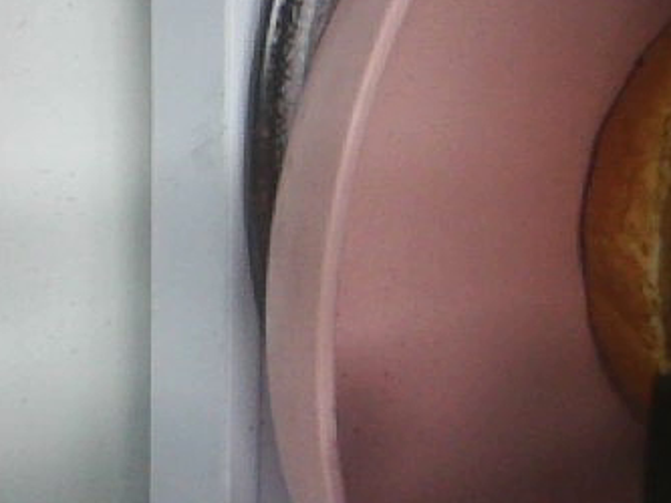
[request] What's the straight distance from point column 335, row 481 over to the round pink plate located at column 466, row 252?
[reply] 6.9 cm
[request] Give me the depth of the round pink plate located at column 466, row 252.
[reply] 20.7 cm
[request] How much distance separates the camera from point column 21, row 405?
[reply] 20.1 cm
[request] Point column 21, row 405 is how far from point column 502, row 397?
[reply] 10.0 cm
